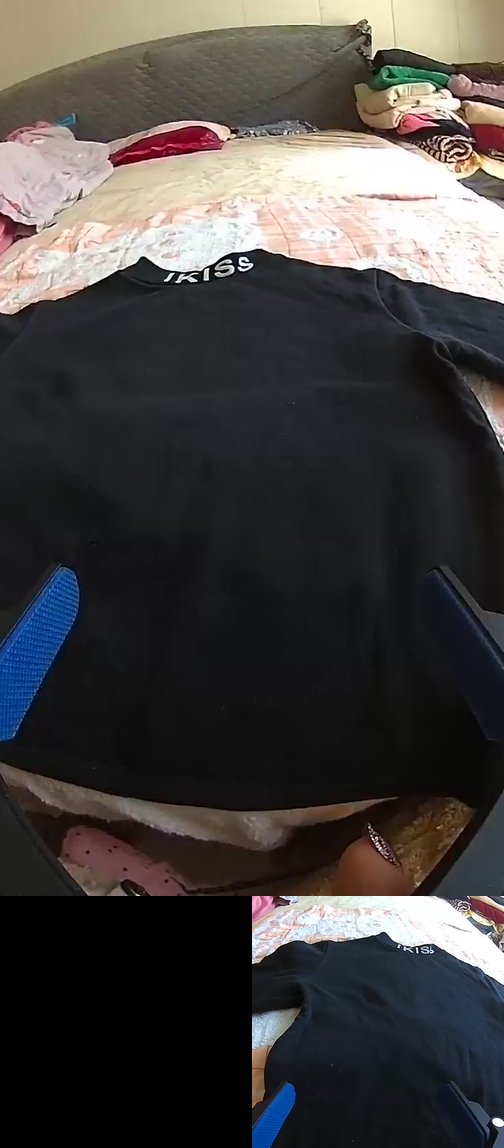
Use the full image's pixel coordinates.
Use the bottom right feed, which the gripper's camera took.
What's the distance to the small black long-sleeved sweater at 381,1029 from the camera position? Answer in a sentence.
In this image, the depth of the small black long-sleeved sweater at 381,1029 is roughly 21.4 cm.
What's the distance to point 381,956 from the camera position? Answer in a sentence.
In this image, the depth of point 381,956 is roughly 33.1 cm.
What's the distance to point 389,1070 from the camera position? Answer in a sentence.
In this image, the depth of point 389,1070 is roughly 18.3 cm.
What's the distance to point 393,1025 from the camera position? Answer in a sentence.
In this image, the depth of point 393,1025 is roughly 22.2 cm.
